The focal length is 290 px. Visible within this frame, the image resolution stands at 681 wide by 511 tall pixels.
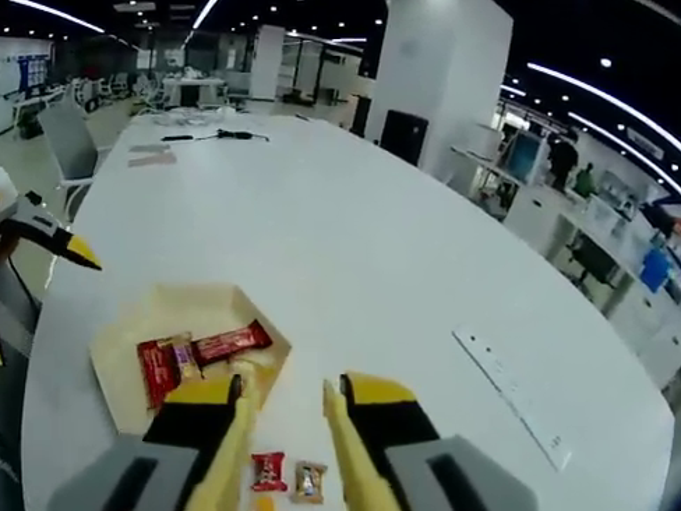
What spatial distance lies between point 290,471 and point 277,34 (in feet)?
21.782

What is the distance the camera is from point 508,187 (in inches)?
119.13

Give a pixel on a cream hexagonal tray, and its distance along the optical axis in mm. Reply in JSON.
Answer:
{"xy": [119, 355], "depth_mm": 242}

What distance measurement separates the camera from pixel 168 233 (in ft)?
1.477

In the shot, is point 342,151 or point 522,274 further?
point 342,151

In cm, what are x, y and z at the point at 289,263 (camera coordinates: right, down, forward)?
(-8.2, 1.3, 47.3)

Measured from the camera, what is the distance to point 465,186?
10.485ft

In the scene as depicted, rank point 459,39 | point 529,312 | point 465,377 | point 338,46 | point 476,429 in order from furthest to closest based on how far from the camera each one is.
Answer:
1. point 338,46
2. point 459,39
3. point 529,312
4. point 465,377
5. point 476,429

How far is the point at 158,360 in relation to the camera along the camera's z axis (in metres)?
0.247

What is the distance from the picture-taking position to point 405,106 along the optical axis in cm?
275.8

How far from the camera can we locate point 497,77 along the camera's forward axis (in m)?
2.555

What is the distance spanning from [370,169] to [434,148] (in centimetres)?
199.1

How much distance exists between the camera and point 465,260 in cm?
63.4

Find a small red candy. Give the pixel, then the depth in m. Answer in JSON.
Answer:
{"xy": [267, 471], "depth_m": 0.199}

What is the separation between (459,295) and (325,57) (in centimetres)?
625.7

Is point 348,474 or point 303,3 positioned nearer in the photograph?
point 348,474

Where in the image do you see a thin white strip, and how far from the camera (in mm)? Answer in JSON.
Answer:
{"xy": [510, 393], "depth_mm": 345}

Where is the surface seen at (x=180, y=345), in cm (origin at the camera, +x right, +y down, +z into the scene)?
(-16.0, 9.5, 25.9)

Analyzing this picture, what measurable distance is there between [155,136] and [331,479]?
1179 mm

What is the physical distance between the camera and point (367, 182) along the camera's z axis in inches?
35.15
